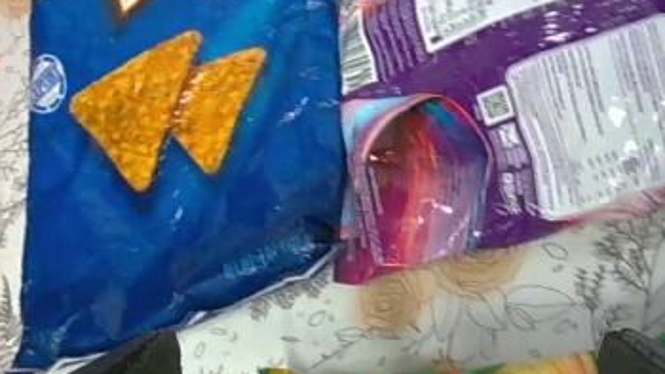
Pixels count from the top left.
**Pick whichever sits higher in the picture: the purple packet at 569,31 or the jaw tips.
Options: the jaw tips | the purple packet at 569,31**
the purple packet at 569,31

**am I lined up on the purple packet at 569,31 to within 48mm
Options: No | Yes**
No

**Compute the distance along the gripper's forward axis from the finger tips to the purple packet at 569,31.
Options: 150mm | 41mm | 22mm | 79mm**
150mm

